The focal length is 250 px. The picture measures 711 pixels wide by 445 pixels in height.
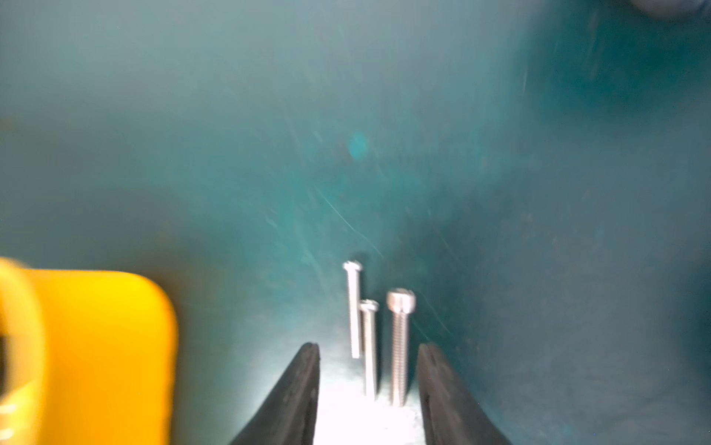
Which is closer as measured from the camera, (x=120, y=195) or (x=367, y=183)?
(x=367, y=183)

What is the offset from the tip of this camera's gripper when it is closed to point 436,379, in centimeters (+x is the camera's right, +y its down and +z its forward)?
(2.3, -0.6, -2.1)

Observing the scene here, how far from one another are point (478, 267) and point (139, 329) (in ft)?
0.589

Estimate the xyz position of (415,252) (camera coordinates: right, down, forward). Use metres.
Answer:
(0.030, 0.016, 0.130)

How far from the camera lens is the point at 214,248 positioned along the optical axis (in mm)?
158

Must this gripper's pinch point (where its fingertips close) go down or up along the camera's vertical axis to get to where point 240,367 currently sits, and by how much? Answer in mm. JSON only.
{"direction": "down", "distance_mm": 28}

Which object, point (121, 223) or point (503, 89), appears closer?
point (503, 89)

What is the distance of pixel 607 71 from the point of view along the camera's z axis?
4.79 inches

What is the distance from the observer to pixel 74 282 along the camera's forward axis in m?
0.115

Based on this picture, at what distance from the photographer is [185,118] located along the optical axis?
0.183m

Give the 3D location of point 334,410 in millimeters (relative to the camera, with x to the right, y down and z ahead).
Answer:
(-12, 90, 127)

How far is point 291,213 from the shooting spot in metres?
0.149

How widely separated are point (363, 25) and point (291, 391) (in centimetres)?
18.5

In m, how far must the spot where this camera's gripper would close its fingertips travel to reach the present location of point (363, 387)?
0.041

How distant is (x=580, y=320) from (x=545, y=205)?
0.049 meters

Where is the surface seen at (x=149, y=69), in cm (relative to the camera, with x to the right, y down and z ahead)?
(-16.8, -11.4, 20.1)

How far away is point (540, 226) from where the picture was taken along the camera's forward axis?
0.118m

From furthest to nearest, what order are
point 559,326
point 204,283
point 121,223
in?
point 121,223 → point 204,283 → point 559,326

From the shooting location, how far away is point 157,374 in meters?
0.141

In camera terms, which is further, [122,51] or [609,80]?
[122,51]

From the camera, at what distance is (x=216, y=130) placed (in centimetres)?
17.3

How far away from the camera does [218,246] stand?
15.8 cm

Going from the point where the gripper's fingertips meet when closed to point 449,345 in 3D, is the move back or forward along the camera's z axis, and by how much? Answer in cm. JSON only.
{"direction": "forward", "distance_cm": 2.4}

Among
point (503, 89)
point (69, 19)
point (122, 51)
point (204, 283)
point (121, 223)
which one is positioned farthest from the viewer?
point (69, 19)

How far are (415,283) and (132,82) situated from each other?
0.263m

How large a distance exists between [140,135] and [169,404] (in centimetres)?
17.6

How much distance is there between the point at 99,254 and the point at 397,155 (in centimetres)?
22.1
